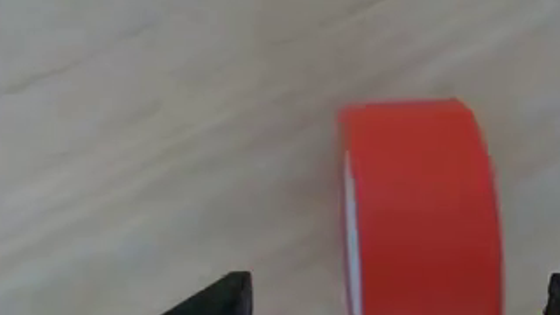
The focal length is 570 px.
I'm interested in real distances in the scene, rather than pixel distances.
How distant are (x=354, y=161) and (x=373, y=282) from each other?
0.071ft

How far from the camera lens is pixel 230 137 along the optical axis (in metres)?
0.146

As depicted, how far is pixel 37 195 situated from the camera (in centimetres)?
14.9

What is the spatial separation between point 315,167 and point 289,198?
11 millimetres

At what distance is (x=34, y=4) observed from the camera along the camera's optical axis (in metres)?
0.141

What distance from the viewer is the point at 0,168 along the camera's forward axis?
0.487 feet

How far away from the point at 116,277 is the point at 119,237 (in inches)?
0.44

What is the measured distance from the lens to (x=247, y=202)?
0.149m

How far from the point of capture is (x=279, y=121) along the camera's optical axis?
0.475 ft

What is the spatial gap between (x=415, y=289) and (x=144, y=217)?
81mm

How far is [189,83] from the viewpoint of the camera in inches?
5.66

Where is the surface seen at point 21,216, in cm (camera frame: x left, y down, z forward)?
(6.5, 1.5, 15.0)

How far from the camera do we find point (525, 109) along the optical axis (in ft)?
0.470

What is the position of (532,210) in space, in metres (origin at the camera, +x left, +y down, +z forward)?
(-0.069, 0.015, 0.148)

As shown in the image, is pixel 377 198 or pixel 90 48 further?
pixel 90 48

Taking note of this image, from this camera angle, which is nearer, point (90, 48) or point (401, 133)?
point (401, 133)

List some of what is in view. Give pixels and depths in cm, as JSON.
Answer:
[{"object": "red tape roll", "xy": [420, 242], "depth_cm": 9.2}]

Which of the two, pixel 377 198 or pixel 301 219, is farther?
pixel 301 219
